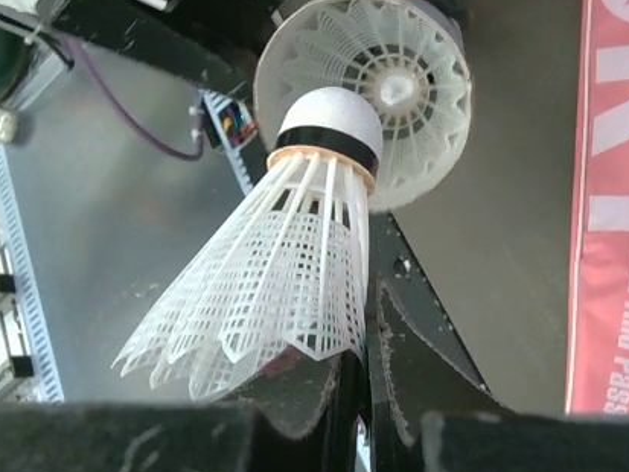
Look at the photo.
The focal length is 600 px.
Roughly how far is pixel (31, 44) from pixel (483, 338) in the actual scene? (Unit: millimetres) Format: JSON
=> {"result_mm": 761}
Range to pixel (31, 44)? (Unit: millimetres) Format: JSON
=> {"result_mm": 878}
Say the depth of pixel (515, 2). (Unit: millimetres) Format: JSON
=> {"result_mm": 487}
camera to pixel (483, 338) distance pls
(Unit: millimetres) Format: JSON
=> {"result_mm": 472}
